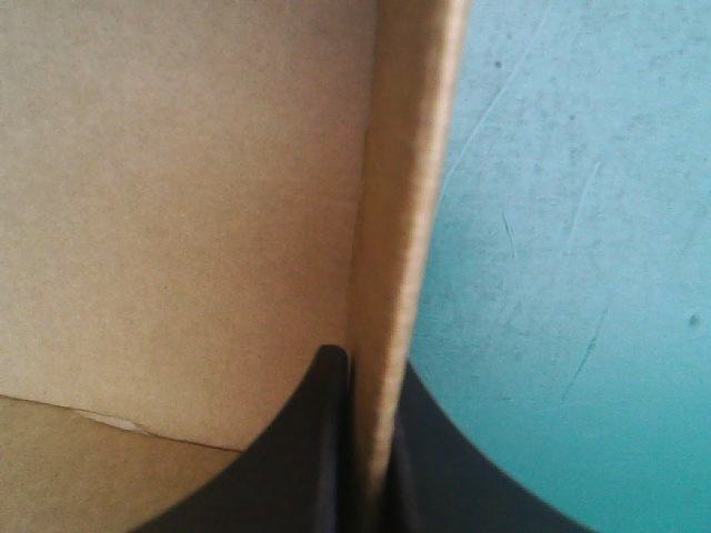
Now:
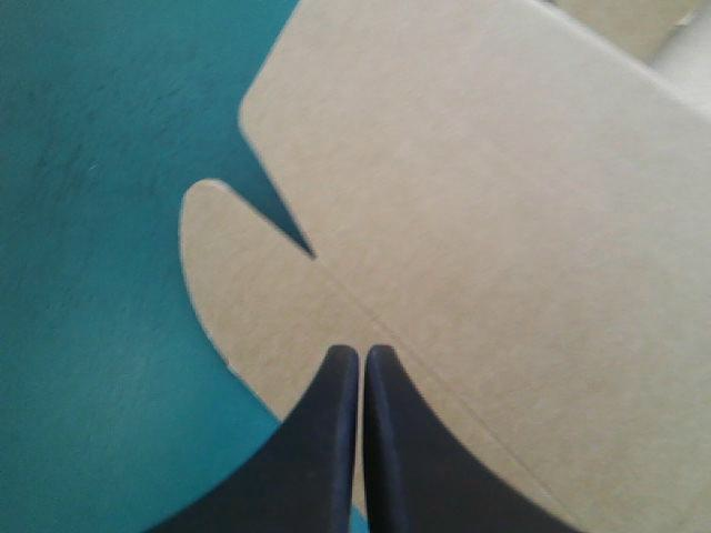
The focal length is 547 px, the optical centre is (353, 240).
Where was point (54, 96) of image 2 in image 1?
out of view
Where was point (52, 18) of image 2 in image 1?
out of view
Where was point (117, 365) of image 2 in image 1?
out of view
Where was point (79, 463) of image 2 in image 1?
out of view
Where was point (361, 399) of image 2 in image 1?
on the gripper
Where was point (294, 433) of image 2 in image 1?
on the gripper
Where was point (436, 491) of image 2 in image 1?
on the gripper
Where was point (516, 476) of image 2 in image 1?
out of view
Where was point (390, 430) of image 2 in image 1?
on the gripper
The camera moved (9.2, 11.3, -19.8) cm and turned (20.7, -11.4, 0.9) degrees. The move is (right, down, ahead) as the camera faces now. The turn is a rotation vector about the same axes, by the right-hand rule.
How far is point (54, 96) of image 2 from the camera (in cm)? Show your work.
Same point in image 1: out of view, so can't triangulate
Estimated depth: about 43.8 cm
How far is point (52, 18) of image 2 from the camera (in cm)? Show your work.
Same point in image 1: out of view, so can't triangulate
Estimated depth: about 45.2 cm
